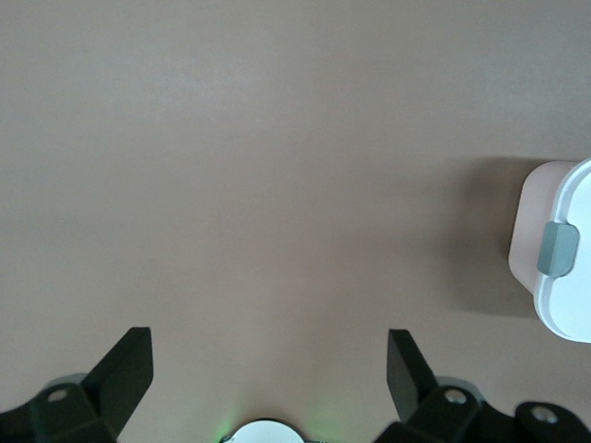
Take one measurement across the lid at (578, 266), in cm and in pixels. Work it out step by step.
Real size ≈ 22.2 cm
Endpoints: (578, 164), (578, 341)
Apparent size = 341 − 164 = 177 px
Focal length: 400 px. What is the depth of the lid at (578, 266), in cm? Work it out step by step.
Depth = focal length × real size / apparent size = 400 × 22.2 / 177 = 50.2 cm
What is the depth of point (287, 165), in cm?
62.2
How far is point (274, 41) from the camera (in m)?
0.59
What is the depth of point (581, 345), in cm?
65.8
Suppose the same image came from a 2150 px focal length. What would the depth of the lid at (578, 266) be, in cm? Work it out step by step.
Depth = focal length × real size / apparent size = 2150 × 22.2 / 177 = 269.7 cm
